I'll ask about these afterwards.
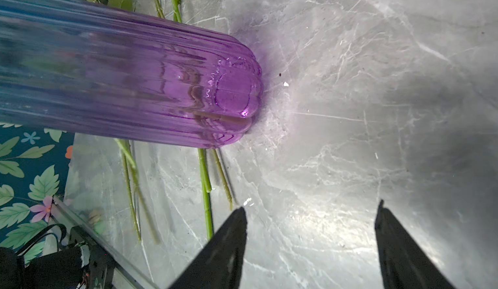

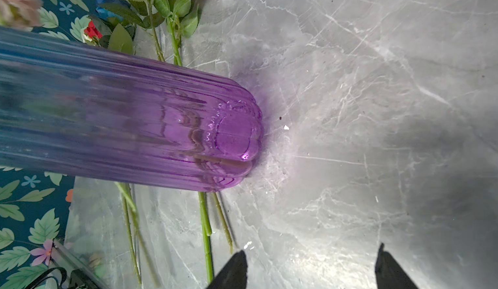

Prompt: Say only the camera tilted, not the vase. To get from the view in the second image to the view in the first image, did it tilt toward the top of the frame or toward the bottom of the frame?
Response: toward the bottom of the frame

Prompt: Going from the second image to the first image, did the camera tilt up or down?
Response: down

